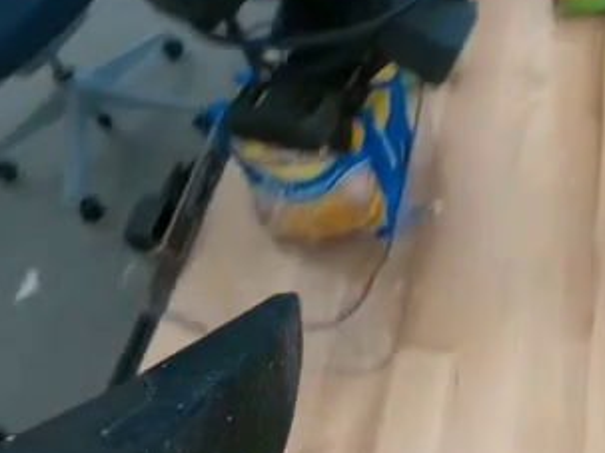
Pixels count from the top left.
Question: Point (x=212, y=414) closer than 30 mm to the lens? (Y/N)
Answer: N

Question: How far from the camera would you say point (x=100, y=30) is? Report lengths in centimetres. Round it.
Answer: 237 cm

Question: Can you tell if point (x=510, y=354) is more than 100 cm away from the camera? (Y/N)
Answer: N

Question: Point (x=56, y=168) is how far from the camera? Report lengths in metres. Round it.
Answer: 2.08 m

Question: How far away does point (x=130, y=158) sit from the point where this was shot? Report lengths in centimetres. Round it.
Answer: 200 cm

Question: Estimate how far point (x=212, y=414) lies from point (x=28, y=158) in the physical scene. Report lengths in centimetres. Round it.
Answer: 223 cm

